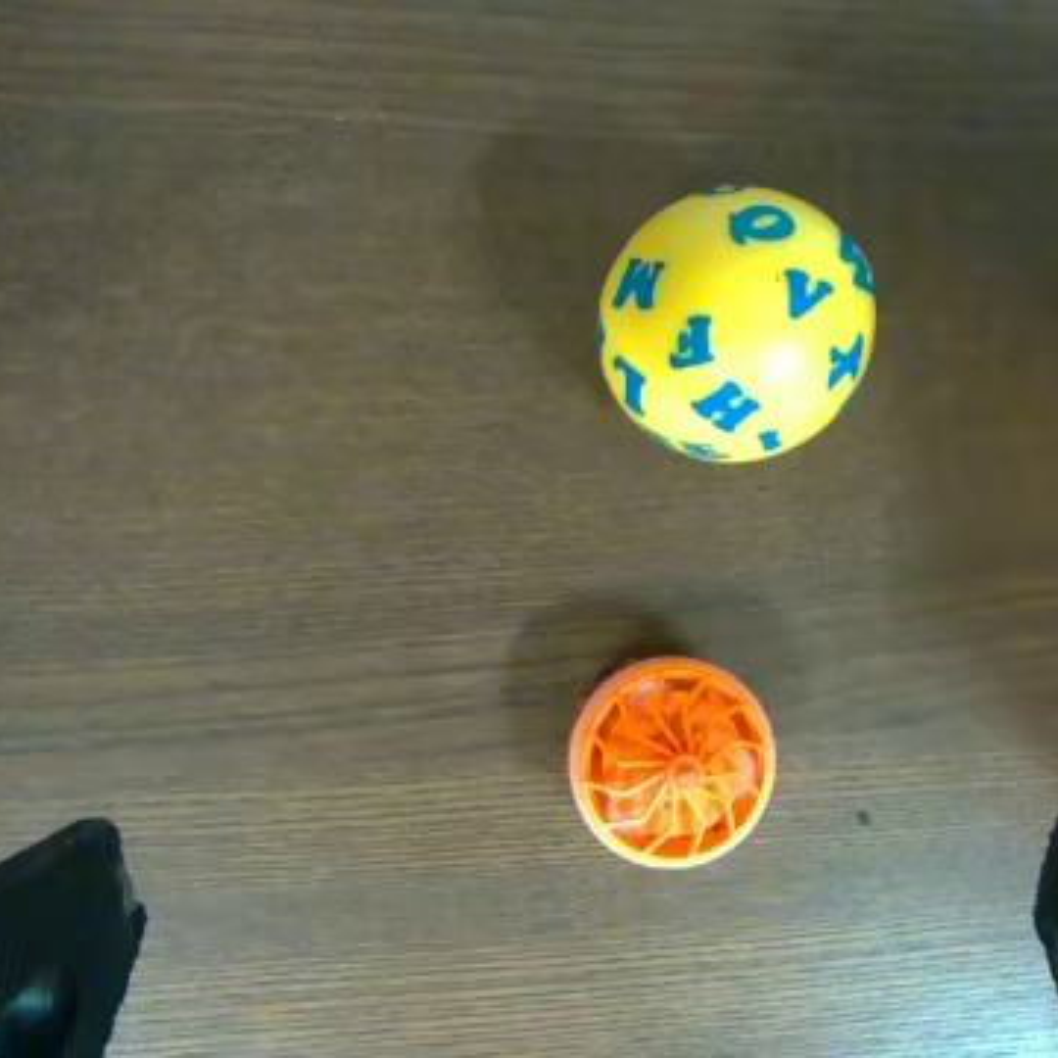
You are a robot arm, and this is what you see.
From the image, the width of the orange disc near <674, 745> is estimated at 0.051 m.
Edge to edge, the yellow letter ball near <742, 280> spans 0.062 m.
Measured in 3D, the distance from the yellow letter ball near <742, 280> to the orange disc near <674, 745> is 0.110 m.
